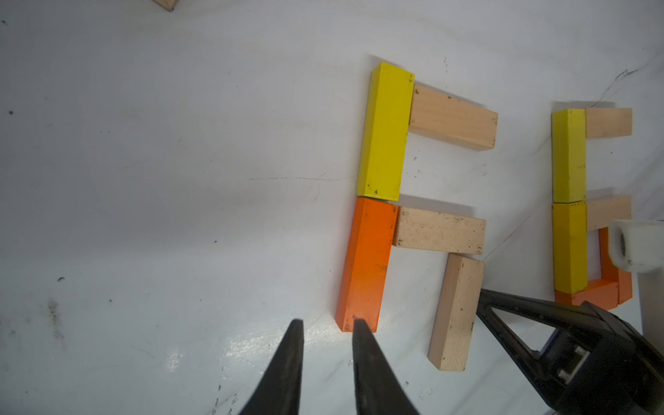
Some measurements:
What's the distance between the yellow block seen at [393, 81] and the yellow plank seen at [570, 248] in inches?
9.8

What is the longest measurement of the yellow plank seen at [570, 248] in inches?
3.5

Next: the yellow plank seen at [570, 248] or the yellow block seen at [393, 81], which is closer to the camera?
yellow block

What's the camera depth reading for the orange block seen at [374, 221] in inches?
6.5

